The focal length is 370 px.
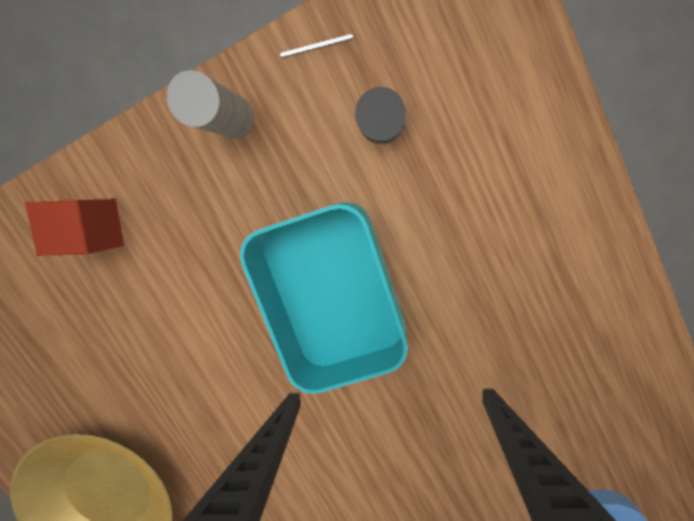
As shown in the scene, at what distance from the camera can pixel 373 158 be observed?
30.3 cm

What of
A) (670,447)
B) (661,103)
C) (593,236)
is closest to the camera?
(593,236)

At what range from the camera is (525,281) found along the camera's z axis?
306mm

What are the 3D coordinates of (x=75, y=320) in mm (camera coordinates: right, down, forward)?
(-246, 55, 365)

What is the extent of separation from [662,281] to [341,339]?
281 mm

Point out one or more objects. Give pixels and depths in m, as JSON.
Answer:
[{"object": "tray", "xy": [326, 297], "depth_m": 0.328}, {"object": "cube", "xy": [74, 226], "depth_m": 0.301}, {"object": "plate", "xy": [87, 484], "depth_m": 0.396}, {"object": "cylinder", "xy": [380, 115], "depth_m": 0.272}]

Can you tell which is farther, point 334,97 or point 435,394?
point 435,394

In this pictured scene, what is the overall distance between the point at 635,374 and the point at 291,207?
33.9cm

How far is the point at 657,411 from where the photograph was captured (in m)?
0.314

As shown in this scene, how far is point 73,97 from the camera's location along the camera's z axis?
95.3cm

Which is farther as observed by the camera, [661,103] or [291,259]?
[661,103]

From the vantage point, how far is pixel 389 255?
0.317 m

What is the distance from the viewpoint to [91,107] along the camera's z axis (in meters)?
0.952

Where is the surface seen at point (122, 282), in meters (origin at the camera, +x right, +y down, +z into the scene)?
(-0.199, 0.020, 0.352)

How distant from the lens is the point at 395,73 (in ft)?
0.945

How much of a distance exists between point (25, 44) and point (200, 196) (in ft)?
3.229

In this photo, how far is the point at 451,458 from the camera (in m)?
0.348

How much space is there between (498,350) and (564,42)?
0.836 feet
